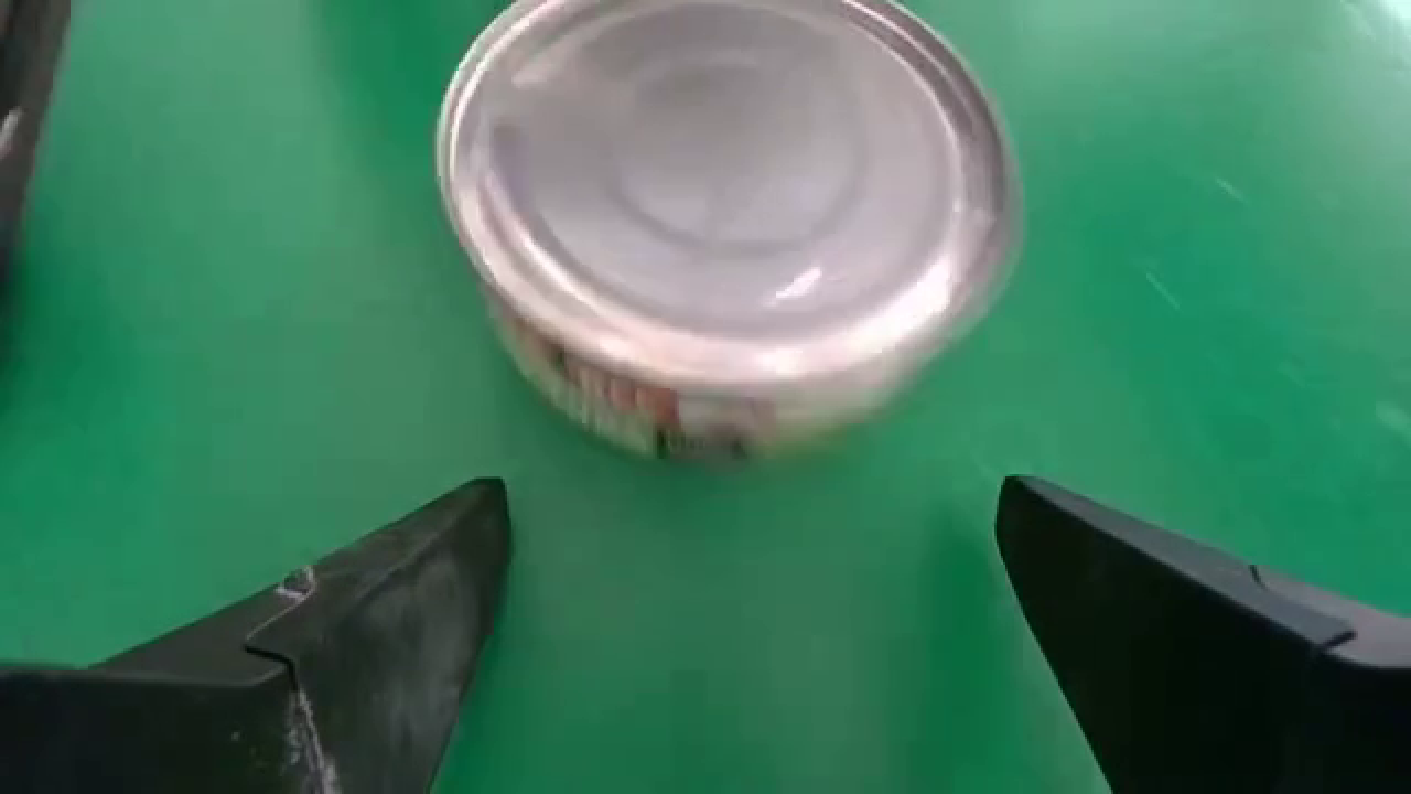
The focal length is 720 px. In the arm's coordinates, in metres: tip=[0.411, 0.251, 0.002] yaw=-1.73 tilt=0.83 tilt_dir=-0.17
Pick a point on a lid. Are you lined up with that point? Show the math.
Lid: pixel (733, 197)
Where the gripper would land if lowered vertically: (765, 539)
Error right in the picture ≈ -0.008 m
Error up in the picture ≈ 0.034 m
Picture right, in the arm's axes = (cos(yaw), sin(yaw)) = (cos(-1.73), sin(-1.73)) = (-0.159, -0.987)
Picture up, in the arm's axes = (-sin(yaw), cos(yaw)) = (0.987, -0.159)
Move = error right * picture right + error up * picture up = -0.008 * (-0.159, -0.987) + 0.034 * (0.987, -0.159) = (0.035, 0.002) m
Goal = tip + move = (0.411, 0.251) + (0.035, 0.002) = (0.446, 0.253) m
Distance to move = sqrt(0.035^2 + 0.002^2) = 0.035 m
Lined up (within 0.02 m)? 0.035 >= 0.02, so no
